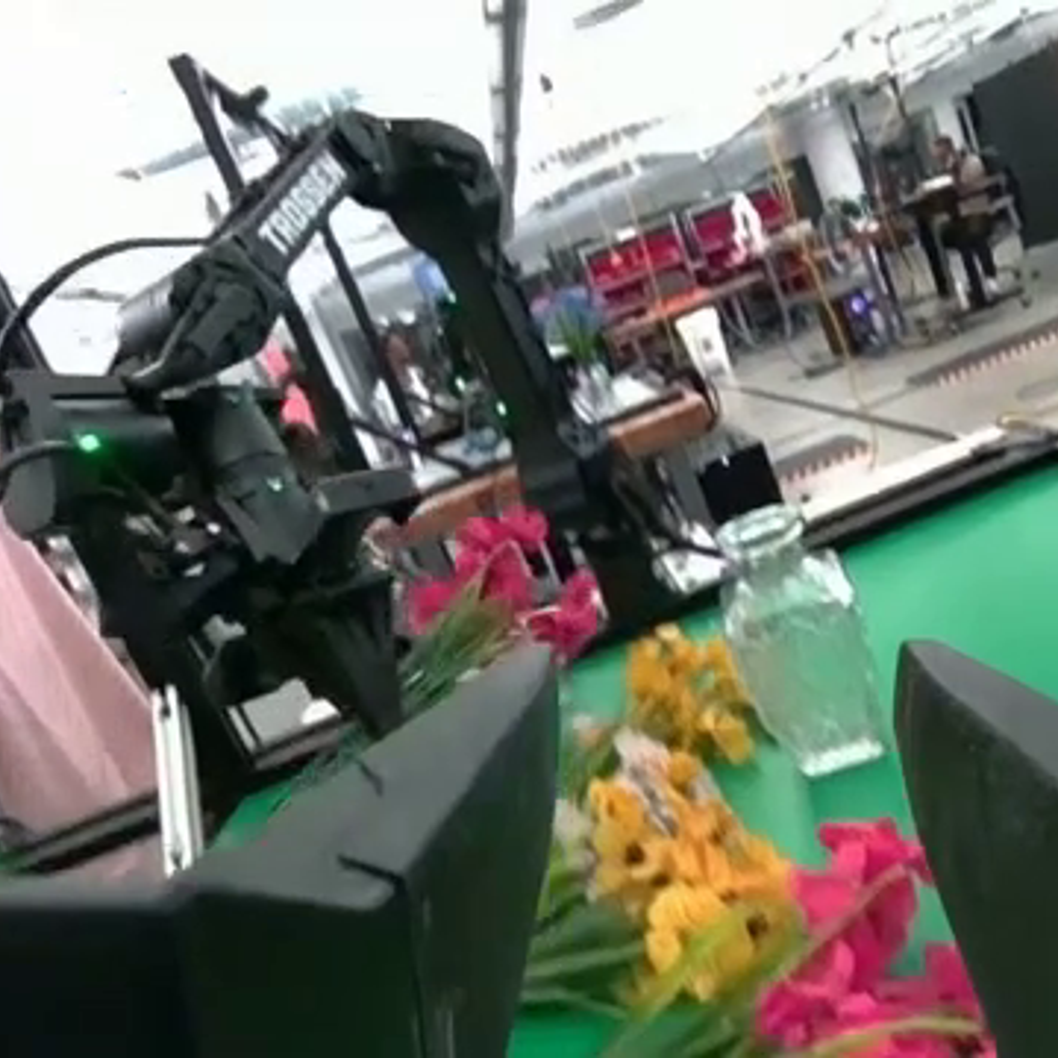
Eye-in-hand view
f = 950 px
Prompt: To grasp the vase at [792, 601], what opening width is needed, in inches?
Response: ~2.5 in

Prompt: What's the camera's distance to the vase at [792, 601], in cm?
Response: ~46.0 cm

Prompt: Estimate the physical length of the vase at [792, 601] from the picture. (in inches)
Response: ~5.4 in

